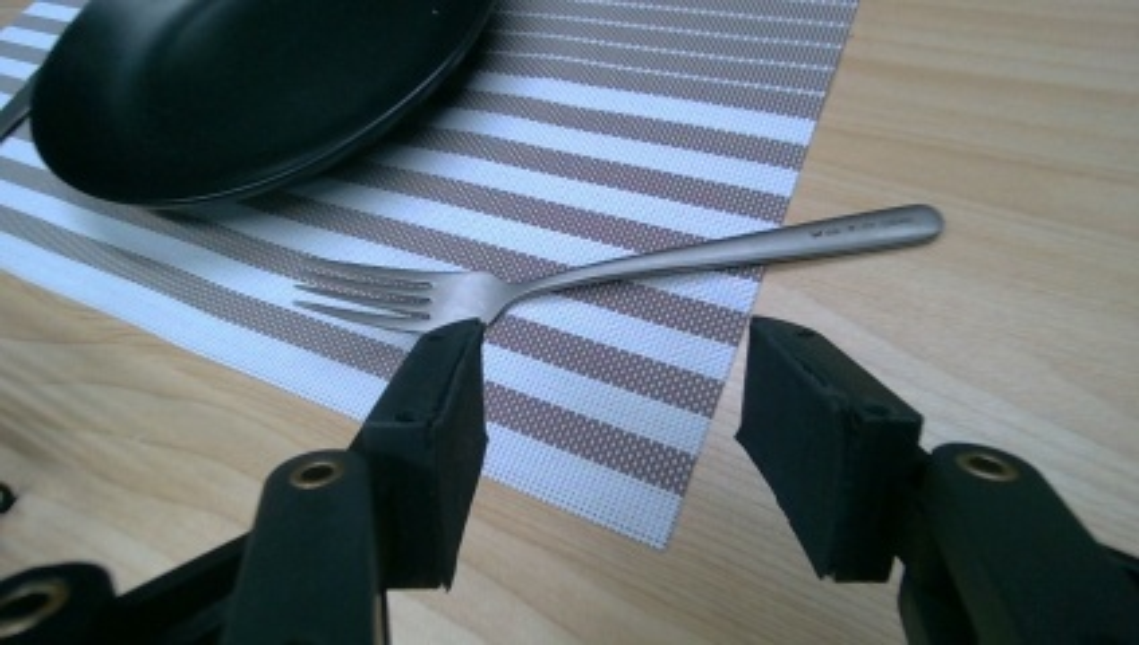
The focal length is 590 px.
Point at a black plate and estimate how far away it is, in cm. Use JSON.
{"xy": [208, 100], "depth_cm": 25.6}
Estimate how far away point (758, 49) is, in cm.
21.9
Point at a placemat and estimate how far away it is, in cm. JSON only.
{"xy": [611, 146], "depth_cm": 21.1}
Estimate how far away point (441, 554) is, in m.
0.074
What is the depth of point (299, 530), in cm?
5.8
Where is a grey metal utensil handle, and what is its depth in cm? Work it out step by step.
Pixel: (906, 224)
Endpoints: (544, 277), (941, 221)
Span in the image = sqrt((941 - 544)^2 + (277 - 221)^2) = 401 px
Physical span ≈ 11.9 cm
Distance = focal length * physical span / span in the image = 590 * 11.9 / 401 = 17.5 cm
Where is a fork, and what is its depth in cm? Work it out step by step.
Pixel: (420, 299)
Endpoints: (296, 302), (885, 249)
Span in the image = sqrt((885 - 296)^2 + (302 - 249)^2) = 591 px
Physical span ≈ 19.3 cm
Distance = focal length * physical span / span in the image = 590 * 19.3 / 591 = 19.3 cm
